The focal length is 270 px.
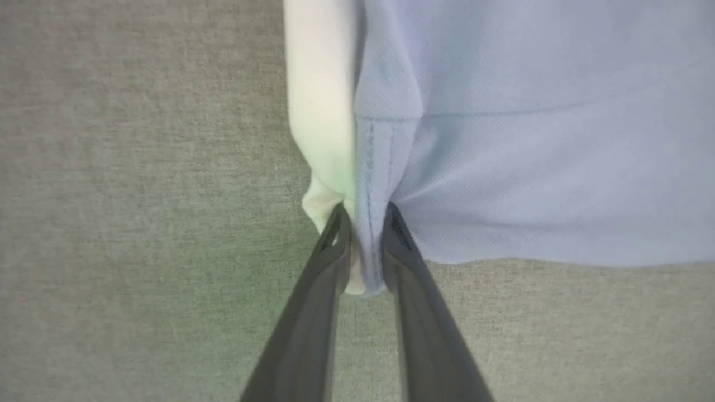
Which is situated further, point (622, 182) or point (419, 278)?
point (622, 182)

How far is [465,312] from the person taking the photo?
0.376 feet

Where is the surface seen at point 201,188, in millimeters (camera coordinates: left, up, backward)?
(53, 1, -94)

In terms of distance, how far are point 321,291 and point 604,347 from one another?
0.479 ft

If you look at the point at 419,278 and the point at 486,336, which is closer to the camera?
the point at 419,278

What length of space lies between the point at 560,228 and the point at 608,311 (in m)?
0.054

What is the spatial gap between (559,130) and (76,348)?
0.208 m

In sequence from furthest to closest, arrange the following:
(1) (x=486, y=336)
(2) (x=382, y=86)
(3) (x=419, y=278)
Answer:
1. (1) (x=486, y=336)
2. (2) (x=382, y=86)
3. (3) (x=419, y=278)

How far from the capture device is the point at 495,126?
92 mm

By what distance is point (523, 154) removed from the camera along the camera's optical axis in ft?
0.310

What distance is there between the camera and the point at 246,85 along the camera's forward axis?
0.087 meters

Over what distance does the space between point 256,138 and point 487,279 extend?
105 millimetres

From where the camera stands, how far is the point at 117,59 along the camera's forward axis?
8.3cm

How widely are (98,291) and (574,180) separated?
0.607 ft

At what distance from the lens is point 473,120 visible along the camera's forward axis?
9.2cm

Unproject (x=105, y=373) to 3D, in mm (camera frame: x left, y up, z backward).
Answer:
(106, -78, -109)

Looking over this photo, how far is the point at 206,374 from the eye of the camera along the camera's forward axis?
113 millimetres

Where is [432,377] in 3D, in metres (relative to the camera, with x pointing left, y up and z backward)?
(-0.014, -0.035, -0.050)

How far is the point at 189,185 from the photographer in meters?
0.093

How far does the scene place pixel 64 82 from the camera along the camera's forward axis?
8.4 cm

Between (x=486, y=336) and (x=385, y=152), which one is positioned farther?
(x=486, y=336)

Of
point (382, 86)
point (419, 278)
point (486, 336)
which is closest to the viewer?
point (419, 278)

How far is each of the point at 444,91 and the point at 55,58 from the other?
128 millimetres
